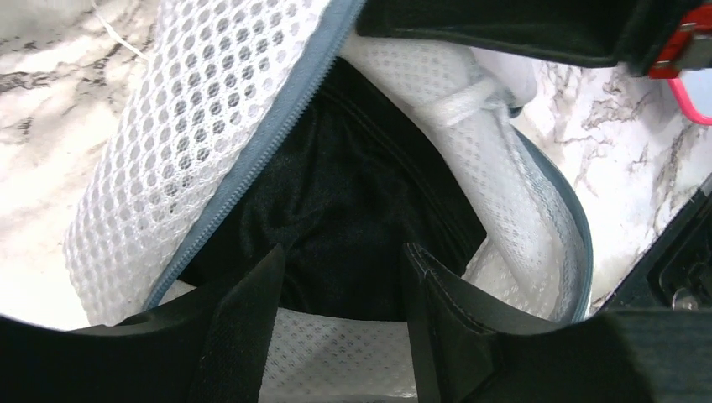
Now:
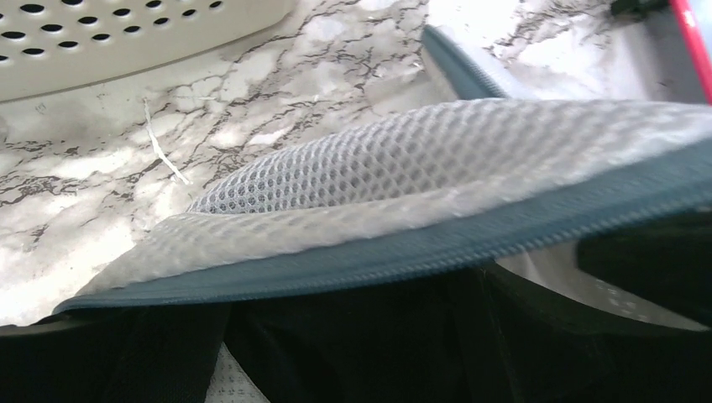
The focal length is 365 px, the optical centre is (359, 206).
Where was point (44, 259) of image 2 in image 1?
[39, 148]
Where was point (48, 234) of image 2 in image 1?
[35, 126]
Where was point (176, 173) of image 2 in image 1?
[139, 54]
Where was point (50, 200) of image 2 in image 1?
[26, 94]
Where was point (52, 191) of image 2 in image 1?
[24, 85]
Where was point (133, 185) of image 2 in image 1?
[101, 71]
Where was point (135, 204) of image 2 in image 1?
[109, 88]
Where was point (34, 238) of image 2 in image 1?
[23, 131]
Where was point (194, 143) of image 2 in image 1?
[147, 25]
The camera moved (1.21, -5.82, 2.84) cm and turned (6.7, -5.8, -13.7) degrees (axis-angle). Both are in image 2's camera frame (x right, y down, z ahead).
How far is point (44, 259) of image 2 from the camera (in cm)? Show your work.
Match in image 1: (39, 148)
Lens distortion: small
Without the rotation = (39, 148) rotated by (-6.7, 5.8, 13.7) degrees = (120, 131)
Shift in y = 131 - 259 = -128 px
Pixels from centre = 131 - 206 = -75 px
Depth = (focal length · move down - pixels from centre · move ahead) / shift = (365 · (-5.82) - (-75) · 2.84) / (-128) = (-2124.3 - (-213)) / (-128) = -1911.3 / (-128) = 14.9 cm
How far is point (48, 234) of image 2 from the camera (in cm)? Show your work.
Match in image 1: (35, 126)
Lens distortion: small
Without the rotation = (35, 126) rotated by (-6.7, 5.8, 13.7) degrees = (123, 111)
Shift in y = 111 - 234 = -123 px
Pixels from centre = 111 - 206 = -95 px
Depth = (focal length · move down - pixels from centre · move ahead) / shift = (365 · (-5.82) - (-95) · 2.84) / (-123) = (-2124.3 - (-269.8)) / (-123) = -1854.5 / (-123) = 15.1 cm
